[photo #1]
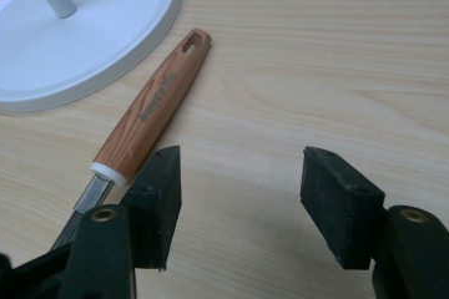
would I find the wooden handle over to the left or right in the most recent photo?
left
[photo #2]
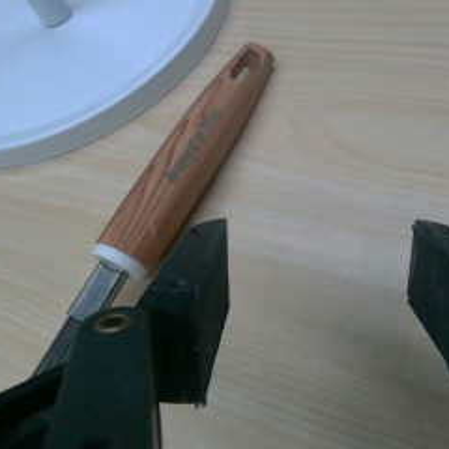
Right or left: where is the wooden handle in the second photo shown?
left
